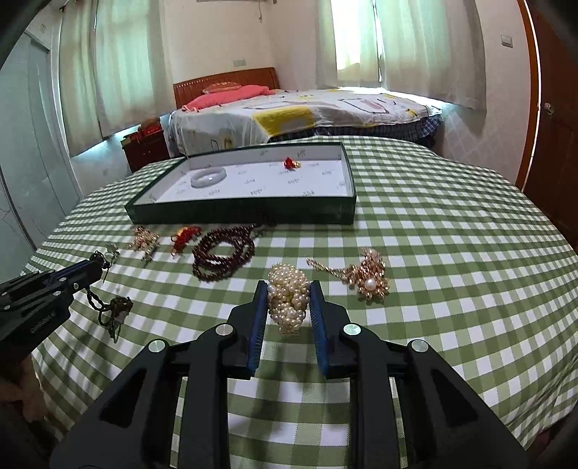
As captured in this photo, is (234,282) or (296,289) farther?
(234,282)

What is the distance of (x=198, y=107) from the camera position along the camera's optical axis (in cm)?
177.1

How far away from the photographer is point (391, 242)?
0.688 ft

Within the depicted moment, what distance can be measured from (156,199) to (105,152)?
2.423 meters

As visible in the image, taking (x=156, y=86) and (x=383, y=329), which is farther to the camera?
(x=156, y=86)

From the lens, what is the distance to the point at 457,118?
43.18 inches

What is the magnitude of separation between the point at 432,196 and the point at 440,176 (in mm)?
97

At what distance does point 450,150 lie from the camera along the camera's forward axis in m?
1.274

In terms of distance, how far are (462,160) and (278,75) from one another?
7.982ft

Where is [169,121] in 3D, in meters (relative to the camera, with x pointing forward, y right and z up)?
(1.952, -1.292, 1.219)

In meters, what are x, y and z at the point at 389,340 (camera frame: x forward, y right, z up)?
(0.131, 0.070, -0.075)

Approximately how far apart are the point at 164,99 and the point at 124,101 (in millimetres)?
471

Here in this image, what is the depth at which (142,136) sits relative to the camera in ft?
5.612

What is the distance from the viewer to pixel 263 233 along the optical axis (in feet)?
0.798

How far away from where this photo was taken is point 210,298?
0.178m

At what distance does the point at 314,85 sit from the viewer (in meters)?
2.065

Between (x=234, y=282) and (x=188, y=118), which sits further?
(x=188, y=118)
